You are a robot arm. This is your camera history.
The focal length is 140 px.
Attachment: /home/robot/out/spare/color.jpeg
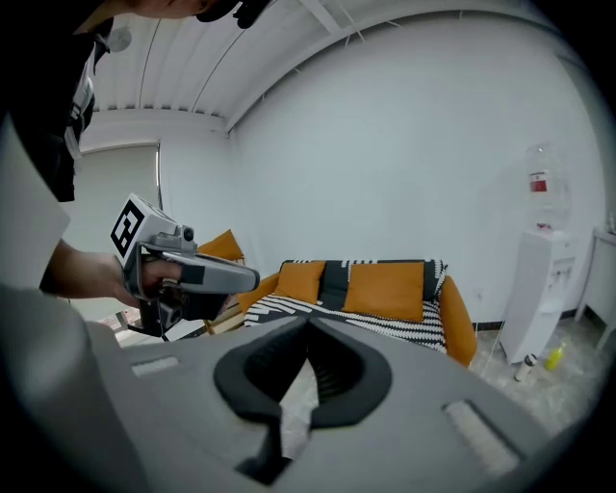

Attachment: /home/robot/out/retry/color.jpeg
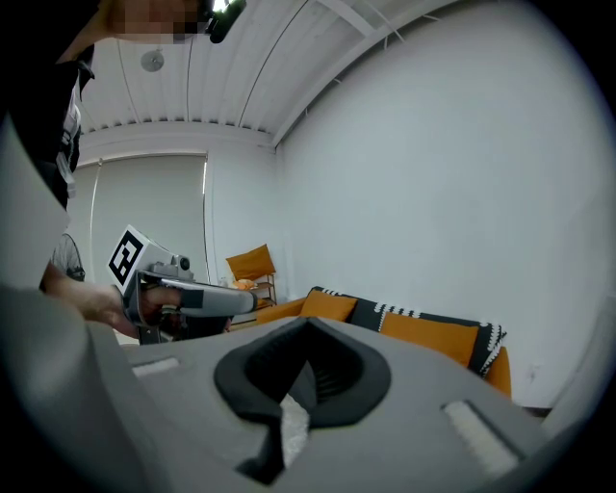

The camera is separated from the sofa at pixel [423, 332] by 56 cm.
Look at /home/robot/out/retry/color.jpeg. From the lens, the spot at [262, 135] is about 199 cm away.
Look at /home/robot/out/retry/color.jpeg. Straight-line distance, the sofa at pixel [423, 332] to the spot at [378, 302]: 41 cm.
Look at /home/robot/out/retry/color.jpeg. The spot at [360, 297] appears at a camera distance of 108 cm.
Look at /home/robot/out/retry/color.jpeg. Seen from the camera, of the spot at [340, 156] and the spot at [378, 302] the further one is the spot at [340, 156].
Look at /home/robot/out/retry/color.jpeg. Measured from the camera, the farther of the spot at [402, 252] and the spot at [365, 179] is the spot at [365, 179].
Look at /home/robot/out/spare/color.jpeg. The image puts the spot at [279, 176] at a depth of 158 cm.
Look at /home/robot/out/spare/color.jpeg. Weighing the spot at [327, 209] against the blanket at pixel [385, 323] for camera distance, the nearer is the blanket at pixel [385, 323].
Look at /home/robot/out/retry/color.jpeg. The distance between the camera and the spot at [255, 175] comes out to 195 cm.
